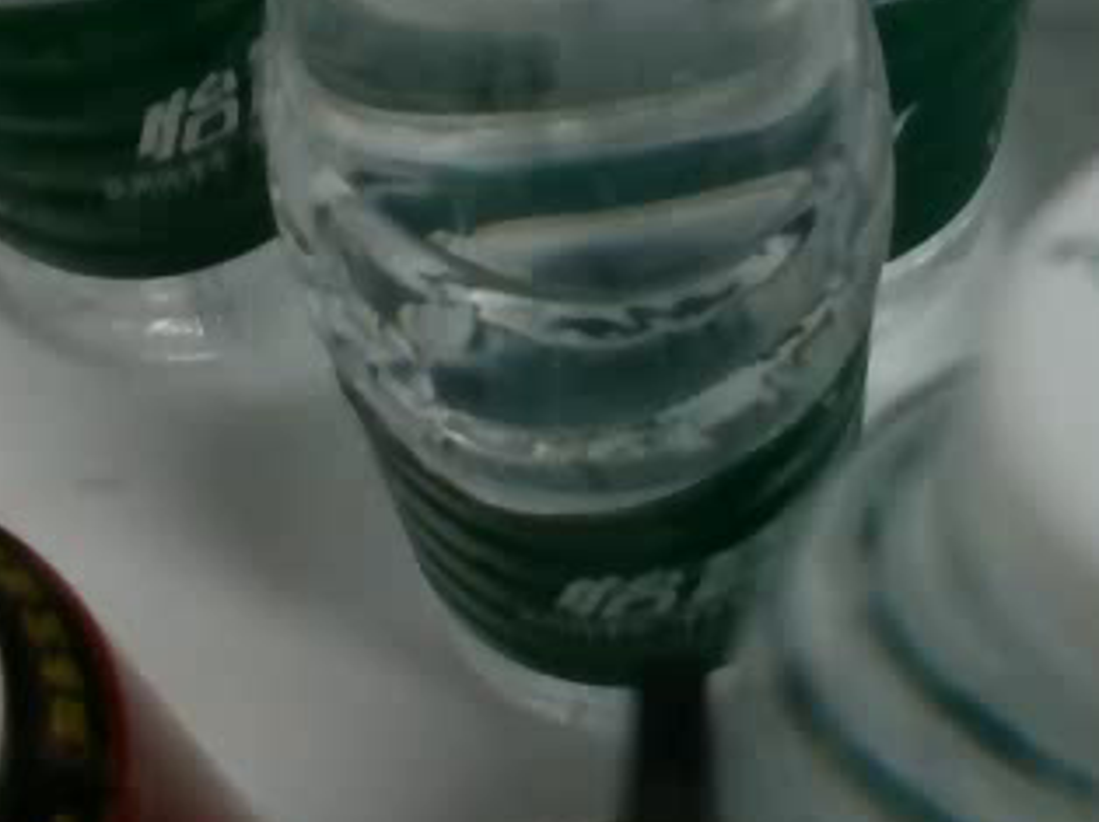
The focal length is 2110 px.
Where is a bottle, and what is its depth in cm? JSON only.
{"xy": [582, 103], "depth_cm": 16.8}
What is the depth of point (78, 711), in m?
0.190
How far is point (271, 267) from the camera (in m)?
0.297
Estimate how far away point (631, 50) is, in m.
0.166
